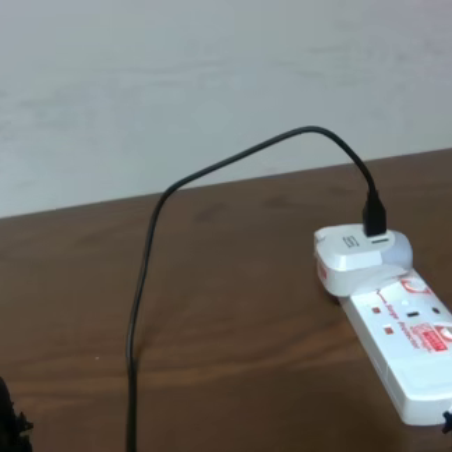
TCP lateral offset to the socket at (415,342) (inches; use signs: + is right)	4.7
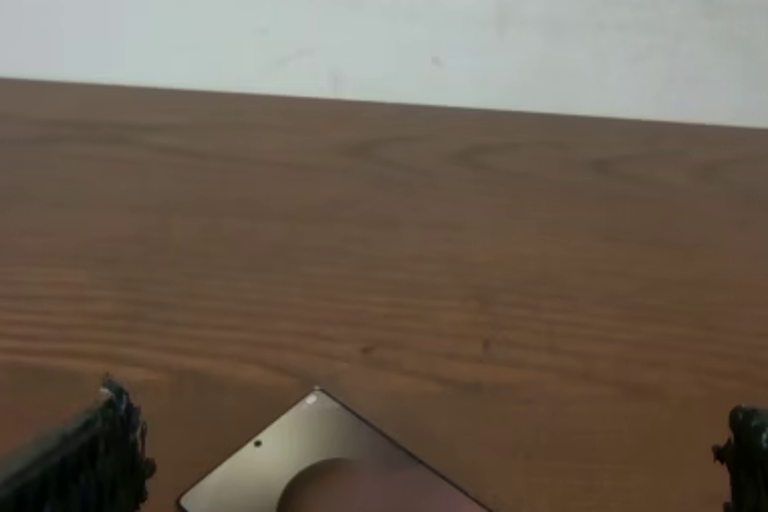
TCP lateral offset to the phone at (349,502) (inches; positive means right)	-1.6
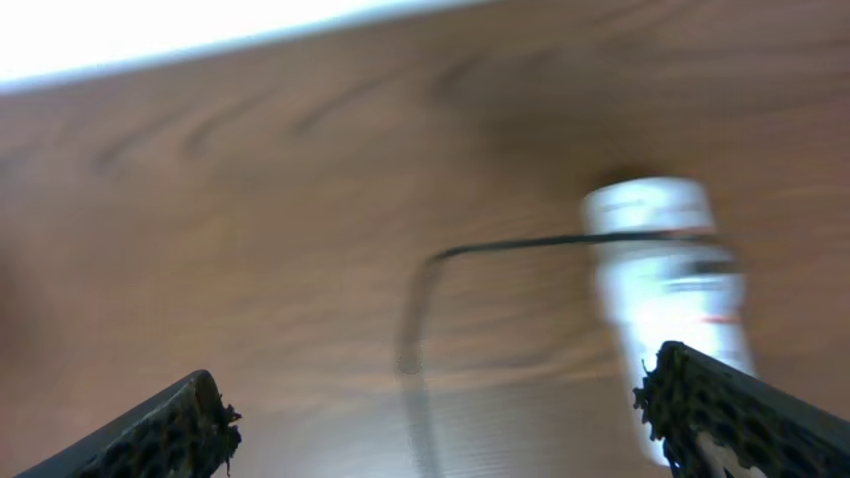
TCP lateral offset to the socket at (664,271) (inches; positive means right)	6.4
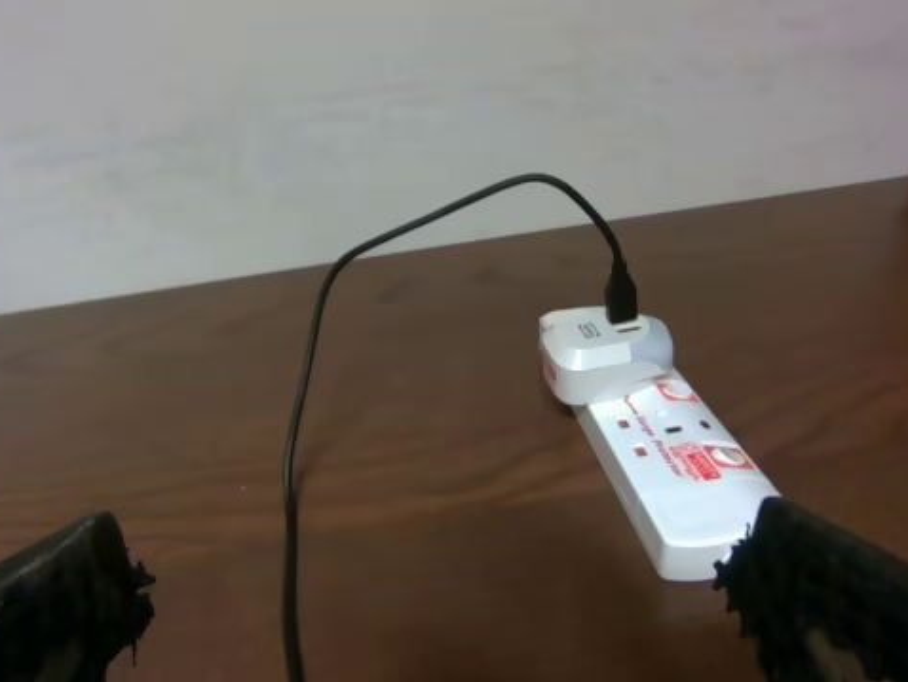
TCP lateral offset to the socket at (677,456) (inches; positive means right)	4.8
